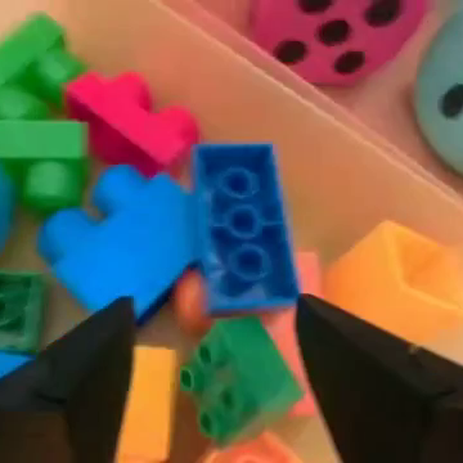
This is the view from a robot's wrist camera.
The green building brick @ (x=239, y=383) is at a depth of 5 inches.
